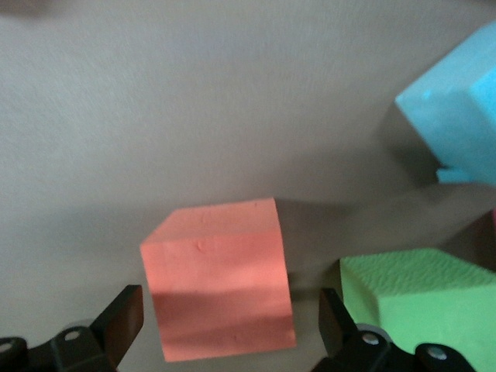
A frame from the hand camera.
Operator: Slicing the image top to bottom at a point between the green block seen at (424, 294) and the pink block seen at (214, 259), would the green block seen at (424, 294) be in the left or right half?
Robot: Right
Operator: To separate the green block seen at (424, 294) from the pink block seen at (214, 259) by inserting the gripper between them, on which side of the pink block seen at (214, 259) does it enter in the image, left or right?
Robot: Right
